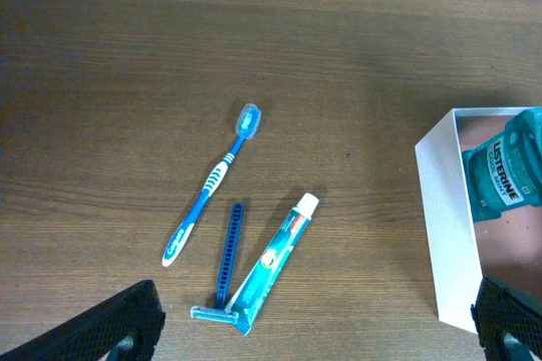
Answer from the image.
- Compute the distance along the gripper's forward axis from the finger tips to the mouthwash bottle. Reply in plain English.
- The mouthwash bottle is 15.6 centimeters ahead.
- How far are the gripper fingertips from the toothpaste tube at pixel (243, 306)? Reply in plain English.
- My estimate: 23.7 centimeters.
- Work out how far the gripper fingertips are from the toothbrush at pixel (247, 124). Reply in plain English.
- The fingertips are 28.0 centimeters from the toothbrush.
- What's the left-right separation from the fingertips to the mouthwash bottle? Reply in plain English.
- That's 15.6 centimeters to the right.
